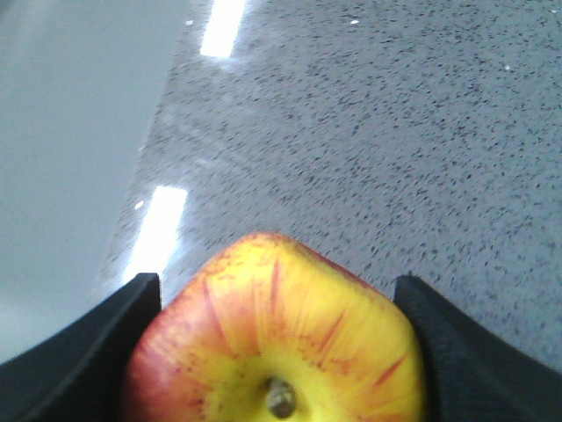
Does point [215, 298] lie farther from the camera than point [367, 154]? No.
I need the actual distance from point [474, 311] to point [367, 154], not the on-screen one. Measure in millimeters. Roughly 108 mm in a straight line.
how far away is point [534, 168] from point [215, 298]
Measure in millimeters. About 239 mm.
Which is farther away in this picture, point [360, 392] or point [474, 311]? Point [474, 311] is more distant.
